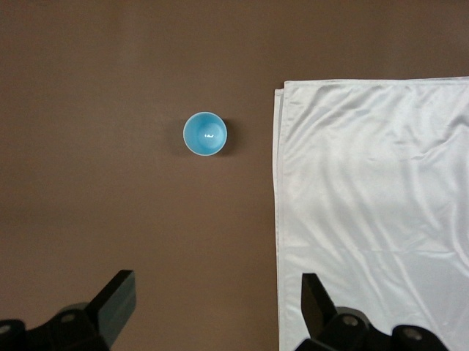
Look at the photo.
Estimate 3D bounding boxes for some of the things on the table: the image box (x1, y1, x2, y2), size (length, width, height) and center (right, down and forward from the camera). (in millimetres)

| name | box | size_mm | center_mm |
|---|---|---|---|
| blue cup | [183, 112, 227, 156] | [78, 74, 59] | [-54, -80, 550] |

